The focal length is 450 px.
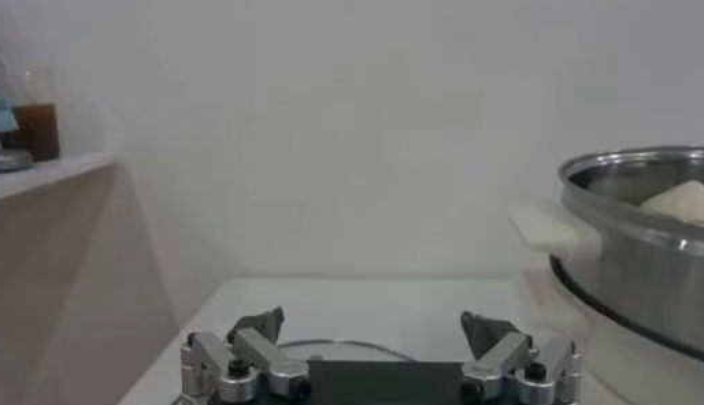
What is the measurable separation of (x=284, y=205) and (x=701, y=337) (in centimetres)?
53.7

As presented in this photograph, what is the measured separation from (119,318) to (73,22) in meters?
0.476

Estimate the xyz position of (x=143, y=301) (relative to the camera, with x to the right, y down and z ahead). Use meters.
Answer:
(-0.354, 0.168, 0.761)

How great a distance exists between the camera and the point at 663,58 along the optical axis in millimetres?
561

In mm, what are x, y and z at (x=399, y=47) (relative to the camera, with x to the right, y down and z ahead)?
(63, -206, 599)

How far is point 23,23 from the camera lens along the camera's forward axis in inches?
26.01

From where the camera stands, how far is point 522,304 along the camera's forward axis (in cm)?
34.2

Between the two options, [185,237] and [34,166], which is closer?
[34,166]

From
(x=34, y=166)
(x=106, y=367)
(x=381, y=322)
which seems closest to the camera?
(x=381, y=322)

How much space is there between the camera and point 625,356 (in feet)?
0.904

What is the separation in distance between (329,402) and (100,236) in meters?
0.722

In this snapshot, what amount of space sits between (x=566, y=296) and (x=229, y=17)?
54.4cm

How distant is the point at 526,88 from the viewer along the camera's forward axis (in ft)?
1.943

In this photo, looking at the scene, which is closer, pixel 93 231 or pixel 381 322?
pixel 381 322

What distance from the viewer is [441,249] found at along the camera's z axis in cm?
66.5

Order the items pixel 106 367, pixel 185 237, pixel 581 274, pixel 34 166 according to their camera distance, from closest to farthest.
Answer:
pixel 581 274
pixel 34 166
pixel 185 237
pixel 106 367

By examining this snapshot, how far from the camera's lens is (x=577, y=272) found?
1.031ft

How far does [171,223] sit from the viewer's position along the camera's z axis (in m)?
0.715

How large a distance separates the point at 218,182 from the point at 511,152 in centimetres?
42.9

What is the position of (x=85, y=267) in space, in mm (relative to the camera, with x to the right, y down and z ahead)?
(-450, 110, 759)

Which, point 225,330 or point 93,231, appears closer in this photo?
point 225,330

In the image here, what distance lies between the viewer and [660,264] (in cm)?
24.4

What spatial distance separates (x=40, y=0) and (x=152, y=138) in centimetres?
24.5
